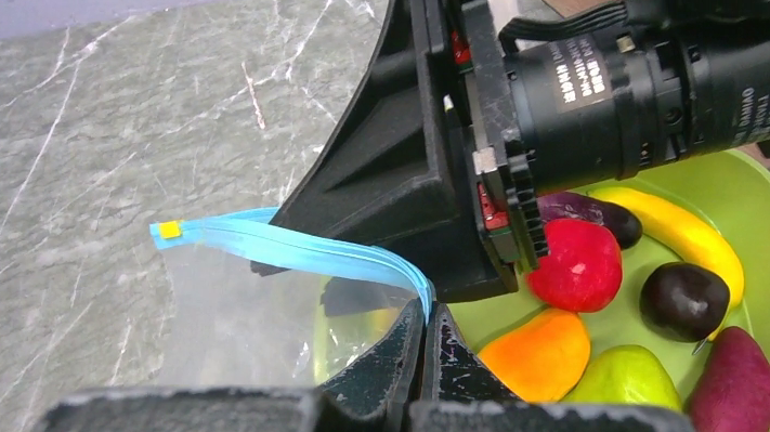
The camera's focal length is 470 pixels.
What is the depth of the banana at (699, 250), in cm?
39.5
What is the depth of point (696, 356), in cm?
38.4
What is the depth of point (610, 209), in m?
0.405
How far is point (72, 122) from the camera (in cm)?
45.5
